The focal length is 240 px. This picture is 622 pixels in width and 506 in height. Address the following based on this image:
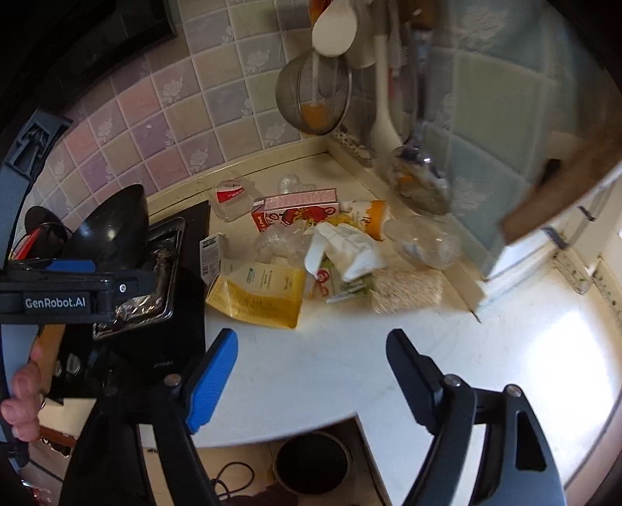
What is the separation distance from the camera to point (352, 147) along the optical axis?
0.360 meters

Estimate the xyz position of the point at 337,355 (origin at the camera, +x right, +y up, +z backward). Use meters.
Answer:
(0.027, -0.097, -0.249)

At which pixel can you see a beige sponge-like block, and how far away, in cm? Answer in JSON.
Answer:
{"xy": [406, 290], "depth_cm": 24.2}

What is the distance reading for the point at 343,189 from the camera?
1.465ft

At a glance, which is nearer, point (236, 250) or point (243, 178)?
point (236, 250)

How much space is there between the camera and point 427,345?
0.777 ft

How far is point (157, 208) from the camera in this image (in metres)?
0.523

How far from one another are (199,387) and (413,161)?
0.293 m

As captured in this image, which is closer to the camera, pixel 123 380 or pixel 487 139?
pixel 487 139

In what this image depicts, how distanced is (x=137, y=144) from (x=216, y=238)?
14.24 inches

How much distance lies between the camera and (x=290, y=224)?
0.374m

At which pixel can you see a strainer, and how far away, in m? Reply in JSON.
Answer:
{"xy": [313, 97], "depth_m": 0.258}

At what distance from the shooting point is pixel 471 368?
0.681ft

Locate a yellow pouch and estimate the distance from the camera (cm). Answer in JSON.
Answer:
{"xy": [259, 294], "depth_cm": 30.0}

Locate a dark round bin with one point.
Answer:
(311, 462)

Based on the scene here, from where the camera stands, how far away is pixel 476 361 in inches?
8.30

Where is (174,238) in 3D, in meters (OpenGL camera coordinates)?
(-0.274, 0.057, -0.414)

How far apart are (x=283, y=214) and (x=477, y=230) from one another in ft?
0.884

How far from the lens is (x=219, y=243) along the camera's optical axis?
346 mm

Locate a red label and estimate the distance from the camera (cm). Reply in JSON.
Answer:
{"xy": [231, 194], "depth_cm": 45.0}

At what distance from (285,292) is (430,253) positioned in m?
0.184

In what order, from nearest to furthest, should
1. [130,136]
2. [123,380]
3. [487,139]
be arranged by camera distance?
[487,139] → [123,380] → [130,136]
